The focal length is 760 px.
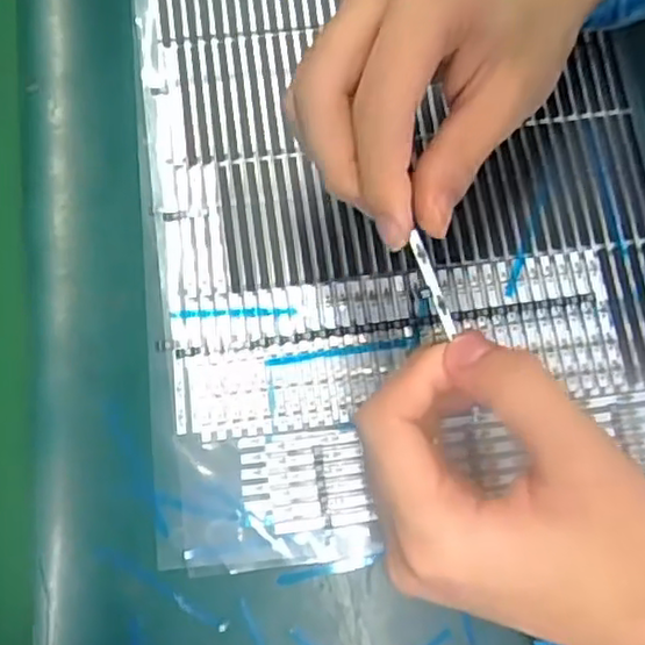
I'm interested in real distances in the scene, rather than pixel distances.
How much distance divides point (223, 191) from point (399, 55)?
0.13 m

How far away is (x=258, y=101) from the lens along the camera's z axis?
0.35m

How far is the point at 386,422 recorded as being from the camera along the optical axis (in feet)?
0.81

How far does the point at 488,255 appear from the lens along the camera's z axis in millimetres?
341

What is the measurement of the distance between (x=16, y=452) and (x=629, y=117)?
0.32m

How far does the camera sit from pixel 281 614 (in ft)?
1.02

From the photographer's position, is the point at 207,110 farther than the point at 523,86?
Yes

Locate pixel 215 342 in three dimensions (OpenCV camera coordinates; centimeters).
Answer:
(-4.7, 0.8, 33.2)

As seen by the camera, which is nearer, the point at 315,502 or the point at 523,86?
the point at 523,86

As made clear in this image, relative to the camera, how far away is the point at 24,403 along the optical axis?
33.7 centimetres

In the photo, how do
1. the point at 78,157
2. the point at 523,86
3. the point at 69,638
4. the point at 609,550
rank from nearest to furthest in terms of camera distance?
the point at 609,550 → the point at 523,86 → the point at 69,638 → the point at 78,157

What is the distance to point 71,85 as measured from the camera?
355 millimetres

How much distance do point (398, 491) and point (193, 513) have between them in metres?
0.12

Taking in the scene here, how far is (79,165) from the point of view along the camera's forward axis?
0.35 meters

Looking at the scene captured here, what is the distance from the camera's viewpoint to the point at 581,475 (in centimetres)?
23.0

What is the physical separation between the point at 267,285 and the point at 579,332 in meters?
0.14

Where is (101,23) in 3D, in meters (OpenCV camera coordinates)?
(-0.107, -0.144, 0.361)

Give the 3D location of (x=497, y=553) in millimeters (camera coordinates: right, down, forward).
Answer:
(52, 68, 230)

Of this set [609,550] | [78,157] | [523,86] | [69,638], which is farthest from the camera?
[78,157]

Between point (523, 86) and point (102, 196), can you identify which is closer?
point (523, 86)

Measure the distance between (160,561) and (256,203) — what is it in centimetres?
15.9

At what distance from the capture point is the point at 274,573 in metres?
0.32

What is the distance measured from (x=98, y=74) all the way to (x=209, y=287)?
0.387ft
